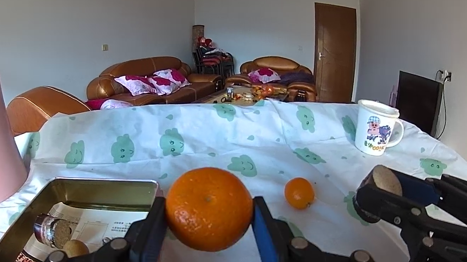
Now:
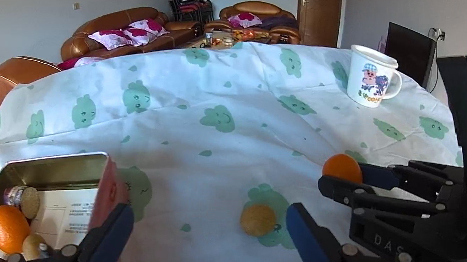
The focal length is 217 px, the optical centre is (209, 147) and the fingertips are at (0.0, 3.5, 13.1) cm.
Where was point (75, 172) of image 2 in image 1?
[121, 196]
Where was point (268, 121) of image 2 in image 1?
[284, 169]
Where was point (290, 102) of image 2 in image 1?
[303, 153]
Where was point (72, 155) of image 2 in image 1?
[120, 180]
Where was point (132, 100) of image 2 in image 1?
[168, 145]
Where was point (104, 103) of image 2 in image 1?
[142, 144]
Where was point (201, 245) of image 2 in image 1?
[231, 261]
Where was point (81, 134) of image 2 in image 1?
[120, 167]
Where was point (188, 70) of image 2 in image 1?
[218, 123]
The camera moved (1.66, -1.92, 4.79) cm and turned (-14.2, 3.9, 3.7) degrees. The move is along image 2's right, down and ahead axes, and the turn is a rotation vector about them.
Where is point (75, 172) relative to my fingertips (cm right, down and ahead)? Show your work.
Match in image 1: (121, 196)
Lens distortion: too large to triangulate
Estimated depth ~ 18.3 cm
Right of the camera ~ -13.1 cm
Down from the camera ~ 2.5 cm
From the fingertips = (right, down, depth) - fingertips = (-13.1, 2.5, 18.3) - (0.0, 3.5, 13.1) = (-13.1, -1.0, 5.2) cm
Between the fingers? no
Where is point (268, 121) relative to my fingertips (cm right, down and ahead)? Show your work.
Match in image 1: (284, 169)
Lens distortion: too large to triangulate
Estimated depth ~ 27.5 cm
Right of the camera ~ 7.6 cm
Down from the camera ~ -3.4 cm
From the fingertips = (right, down, depth) - fingertips = (7.6, -3.4, 27.5) - (0.0, 3.5, 13.1) = (7.6, -6.9, 14.4) cm
Between the fingers? no
